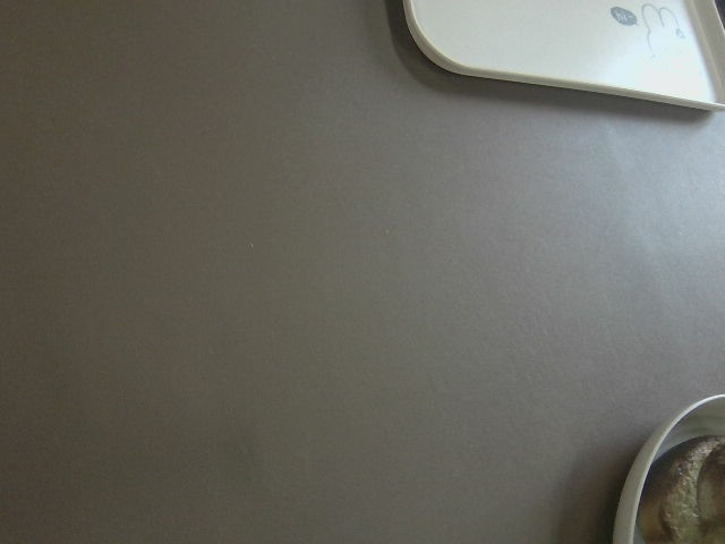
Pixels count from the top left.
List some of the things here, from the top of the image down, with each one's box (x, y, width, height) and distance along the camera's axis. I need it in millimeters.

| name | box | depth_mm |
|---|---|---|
| white tray | [404, 0, 321, 110] | 421 |
| white bowl | [613, 394, 112, 150] | 300 |
| brown bread | [638, 436, 87, 108] | 264 |

